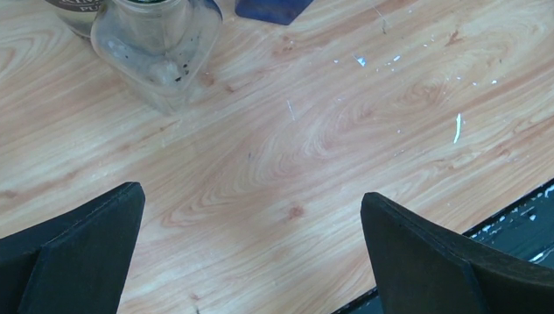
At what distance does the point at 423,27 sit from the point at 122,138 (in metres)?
0.339

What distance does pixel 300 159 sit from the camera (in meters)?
0.393

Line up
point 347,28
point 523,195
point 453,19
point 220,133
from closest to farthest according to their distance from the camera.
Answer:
point 220,133, point 347,28, point 453,19, point 523,195

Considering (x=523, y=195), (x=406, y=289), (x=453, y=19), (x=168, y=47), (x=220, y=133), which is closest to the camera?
(x=406, y=289)

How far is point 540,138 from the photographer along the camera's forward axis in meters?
0.465

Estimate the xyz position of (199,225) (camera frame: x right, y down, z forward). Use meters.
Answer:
(-0.077, 0.067, 0.370)

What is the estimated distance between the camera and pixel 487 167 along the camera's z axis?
44.9 cm

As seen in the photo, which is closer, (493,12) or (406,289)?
(406,289)

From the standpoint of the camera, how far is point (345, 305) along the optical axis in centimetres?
41.7

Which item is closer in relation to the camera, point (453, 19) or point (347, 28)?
point (347, 28)

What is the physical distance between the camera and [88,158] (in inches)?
13.46

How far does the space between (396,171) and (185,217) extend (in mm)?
230

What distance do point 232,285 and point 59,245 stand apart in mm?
316

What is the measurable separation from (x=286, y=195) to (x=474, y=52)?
27.1 centimetres

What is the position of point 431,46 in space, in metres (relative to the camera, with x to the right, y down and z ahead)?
(0.170, -0.122, 0.425)

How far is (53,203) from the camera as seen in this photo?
336 mm

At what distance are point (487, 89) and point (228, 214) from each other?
32.7 centimetres

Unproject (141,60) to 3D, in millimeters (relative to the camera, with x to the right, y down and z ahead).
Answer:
(-62, -43, 166)

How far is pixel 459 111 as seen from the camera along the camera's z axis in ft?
1.435

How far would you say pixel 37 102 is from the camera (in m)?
0.328

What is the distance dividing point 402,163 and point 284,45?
180 mm

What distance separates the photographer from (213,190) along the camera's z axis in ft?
1.221

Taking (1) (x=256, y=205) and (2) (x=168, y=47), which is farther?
(1) (x=256, y=205)
